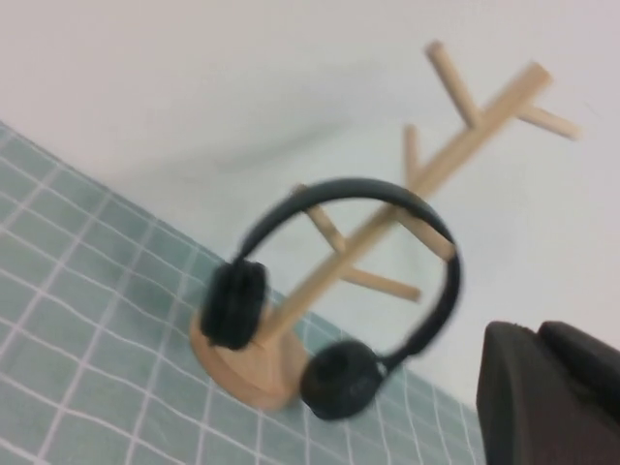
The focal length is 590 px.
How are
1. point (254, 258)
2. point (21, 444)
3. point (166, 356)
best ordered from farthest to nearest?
point (254, 258) > point (166, 356) > point (21, 444)

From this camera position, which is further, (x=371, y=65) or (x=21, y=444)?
(x=371, y=65)

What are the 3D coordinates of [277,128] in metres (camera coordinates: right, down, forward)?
(-0.025, -0.107, 0.560)

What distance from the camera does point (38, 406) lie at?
0.36 m

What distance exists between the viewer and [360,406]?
0.48 m

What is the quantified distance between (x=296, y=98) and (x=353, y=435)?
317mm

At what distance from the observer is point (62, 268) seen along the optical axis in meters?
0.47

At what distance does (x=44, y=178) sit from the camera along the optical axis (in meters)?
0.55

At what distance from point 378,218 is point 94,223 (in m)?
0.27

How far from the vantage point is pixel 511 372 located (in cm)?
9.3

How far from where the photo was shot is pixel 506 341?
105 millimetres

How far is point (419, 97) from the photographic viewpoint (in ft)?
1.79

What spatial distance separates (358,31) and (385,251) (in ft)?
0.79

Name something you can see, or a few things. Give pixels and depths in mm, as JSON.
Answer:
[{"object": "headphones", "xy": [343, 379], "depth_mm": 488}]

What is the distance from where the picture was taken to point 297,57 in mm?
526

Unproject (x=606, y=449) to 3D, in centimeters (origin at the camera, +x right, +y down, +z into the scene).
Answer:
(3.6, 2.5, 6.9)

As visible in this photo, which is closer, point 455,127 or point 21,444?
point 21,444
